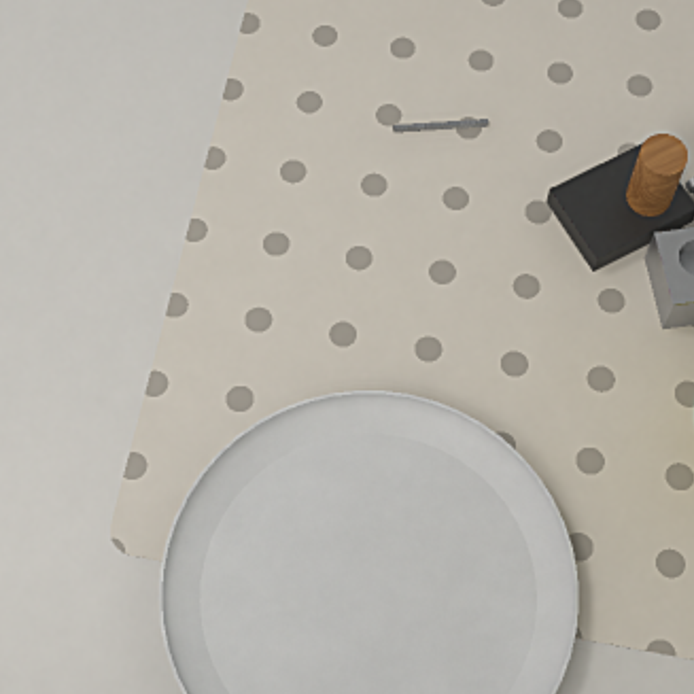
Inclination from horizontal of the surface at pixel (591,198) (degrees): 0
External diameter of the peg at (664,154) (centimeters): 2.3
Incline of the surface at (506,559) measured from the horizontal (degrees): 0
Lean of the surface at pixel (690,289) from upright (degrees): 89
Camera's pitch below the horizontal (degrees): 67
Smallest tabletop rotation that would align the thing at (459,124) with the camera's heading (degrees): 87
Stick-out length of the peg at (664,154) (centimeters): 4.2
